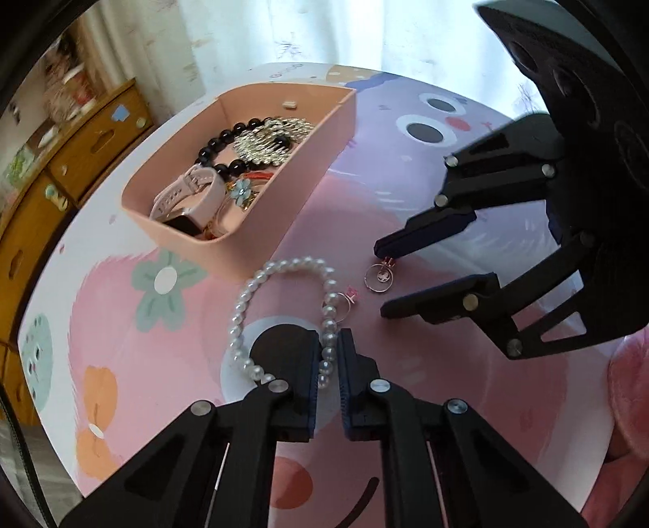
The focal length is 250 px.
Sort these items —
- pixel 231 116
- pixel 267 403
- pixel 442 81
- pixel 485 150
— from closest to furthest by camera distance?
pixel 267 403
pixel 485 150
pixel 231 116
pixel 442 81

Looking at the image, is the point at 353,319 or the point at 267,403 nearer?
the point at 267,403

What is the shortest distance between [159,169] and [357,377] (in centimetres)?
21.1

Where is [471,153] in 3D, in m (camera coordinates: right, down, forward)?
(0.083, -0.068, 0.109)

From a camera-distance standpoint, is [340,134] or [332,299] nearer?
[332,299]

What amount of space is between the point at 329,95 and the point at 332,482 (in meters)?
0.278

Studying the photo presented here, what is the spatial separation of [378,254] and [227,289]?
0.093 m

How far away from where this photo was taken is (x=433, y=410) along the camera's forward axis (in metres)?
0.067

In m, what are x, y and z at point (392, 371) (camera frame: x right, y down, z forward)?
(0.036, 0.050, 0.121)

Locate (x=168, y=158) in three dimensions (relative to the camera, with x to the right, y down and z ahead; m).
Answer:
(-0.132, -0.100, 0.166)

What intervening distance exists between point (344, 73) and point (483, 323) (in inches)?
15.95

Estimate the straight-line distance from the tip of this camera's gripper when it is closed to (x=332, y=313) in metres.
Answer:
0.016

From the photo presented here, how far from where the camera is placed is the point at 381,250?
138 millimetres

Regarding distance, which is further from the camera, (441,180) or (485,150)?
(441,180)

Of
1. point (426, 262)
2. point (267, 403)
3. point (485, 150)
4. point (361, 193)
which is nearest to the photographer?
point (267, 403)

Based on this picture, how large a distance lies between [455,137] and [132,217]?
0.989 ft

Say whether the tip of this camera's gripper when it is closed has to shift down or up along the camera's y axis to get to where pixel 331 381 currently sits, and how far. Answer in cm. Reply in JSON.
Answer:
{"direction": "down", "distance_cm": 2.0}

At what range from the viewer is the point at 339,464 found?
0.329ft

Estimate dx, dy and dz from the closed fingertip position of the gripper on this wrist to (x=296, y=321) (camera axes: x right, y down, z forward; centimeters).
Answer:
(-1.4, -0.9, 0.5)

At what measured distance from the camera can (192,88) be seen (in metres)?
0.398

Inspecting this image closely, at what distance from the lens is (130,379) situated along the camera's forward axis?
0.393ft

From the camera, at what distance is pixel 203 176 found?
170mm

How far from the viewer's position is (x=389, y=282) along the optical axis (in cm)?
14.3

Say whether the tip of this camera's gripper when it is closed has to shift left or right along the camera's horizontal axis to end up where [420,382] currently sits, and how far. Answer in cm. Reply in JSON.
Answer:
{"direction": "right", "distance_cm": 5.2}

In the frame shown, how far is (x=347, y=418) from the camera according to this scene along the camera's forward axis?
70 mm

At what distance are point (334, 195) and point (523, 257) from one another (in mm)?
154

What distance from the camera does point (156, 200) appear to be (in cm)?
16.7
